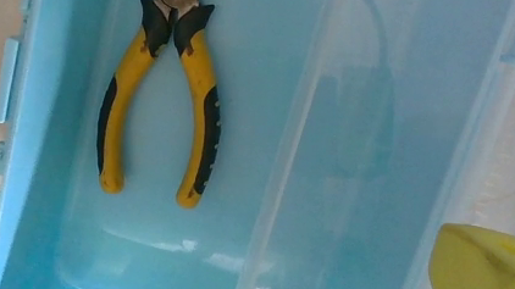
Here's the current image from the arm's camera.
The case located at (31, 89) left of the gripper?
Yes.

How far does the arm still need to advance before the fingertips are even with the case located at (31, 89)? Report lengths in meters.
0.087 m more.

